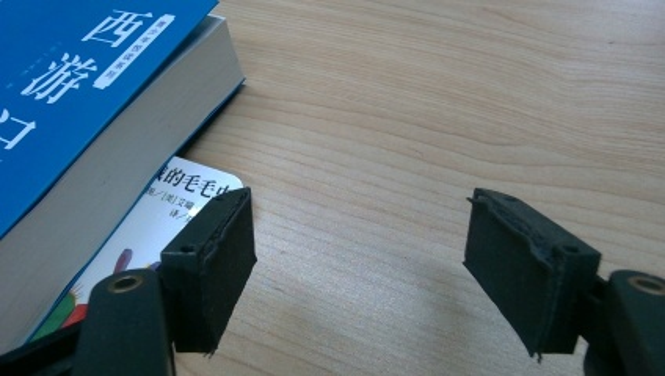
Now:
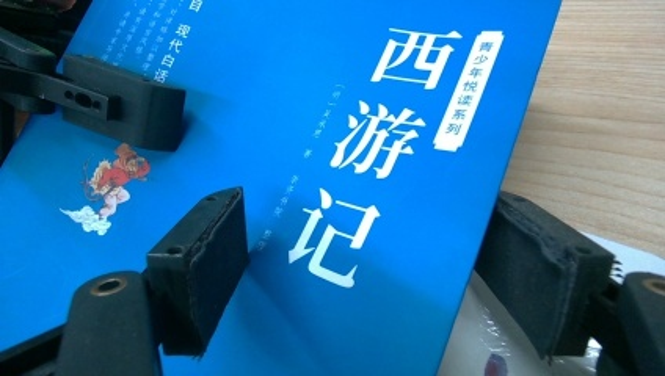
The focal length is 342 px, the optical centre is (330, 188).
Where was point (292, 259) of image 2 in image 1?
out of view
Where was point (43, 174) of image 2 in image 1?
out of view
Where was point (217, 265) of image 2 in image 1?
on the gripper
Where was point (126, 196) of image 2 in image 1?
out of view
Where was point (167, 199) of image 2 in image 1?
out of view
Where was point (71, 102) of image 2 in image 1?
out of view
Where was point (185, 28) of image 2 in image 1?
out of view
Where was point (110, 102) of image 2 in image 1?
out of view
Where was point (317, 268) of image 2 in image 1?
out of view
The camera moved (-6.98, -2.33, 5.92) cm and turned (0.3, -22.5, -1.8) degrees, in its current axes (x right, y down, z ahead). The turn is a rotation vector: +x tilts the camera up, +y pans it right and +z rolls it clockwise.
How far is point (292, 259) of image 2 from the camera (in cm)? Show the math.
Same point in image 1: out of view, so can't triangulate
Depth ≈ 9.1 cm
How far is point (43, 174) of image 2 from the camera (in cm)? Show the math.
Same point in image 1: out of view, so can't triangulate
Depth ≈ 13.5 cm
